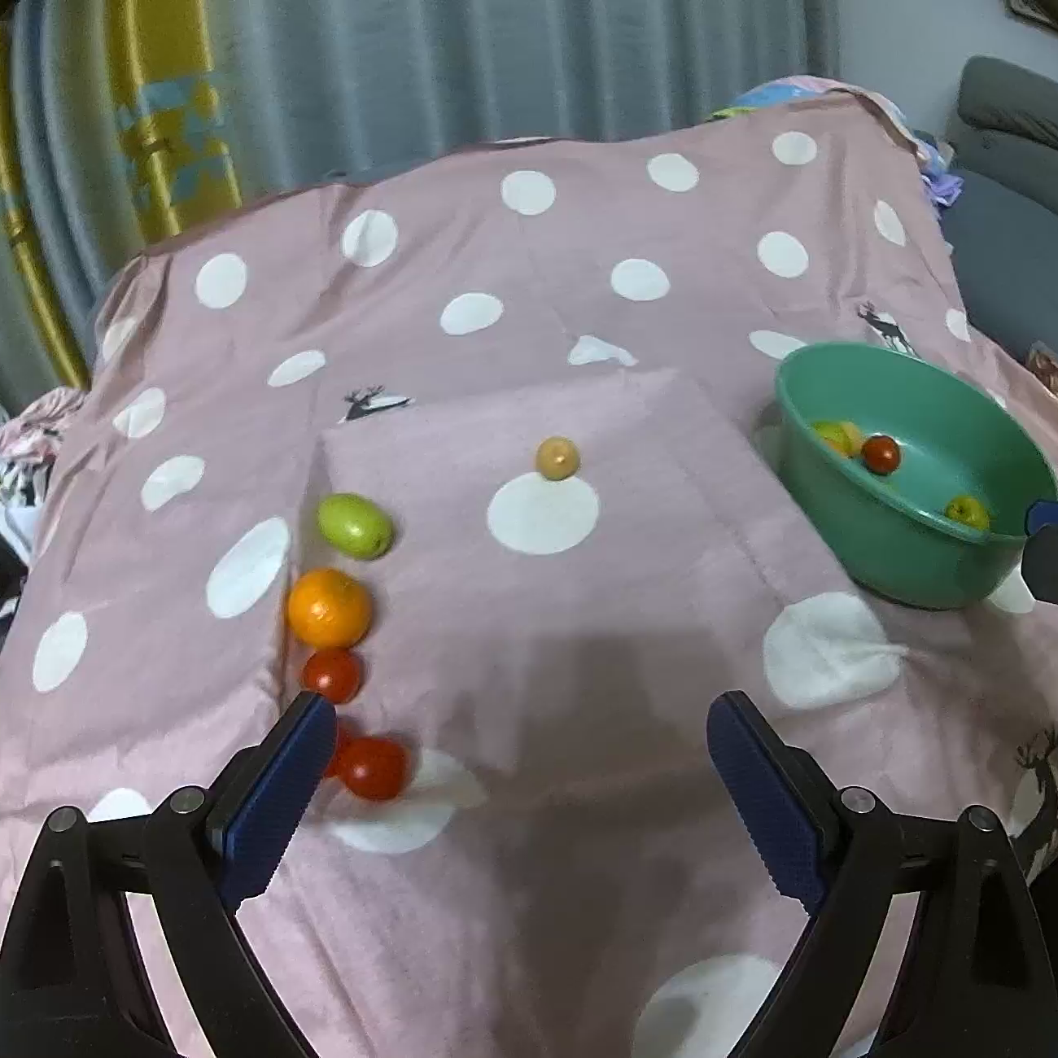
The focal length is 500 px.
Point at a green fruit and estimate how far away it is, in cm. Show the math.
Location: (356, 526)
Opposite edges: (337, 551), (372, 501)
Size in pixels = sqrt((372 - 337)^2 + (551 - 501)^2) = 61 px
Actual size ≈ 3.6 cm
Distance from the camera = focal length * actual size / size in pixels = 500 * 3.6 / 61 = 29.5 cm
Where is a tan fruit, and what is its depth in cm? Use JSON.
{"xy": [557, 458], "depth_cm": 31.0}
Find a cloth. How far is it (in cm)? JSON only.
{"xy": [610, 570], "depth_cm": 26.8}
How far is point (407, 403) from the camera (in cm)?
40.3
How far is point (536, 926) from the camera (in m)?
0.14
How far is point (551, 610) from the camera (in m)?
0.26
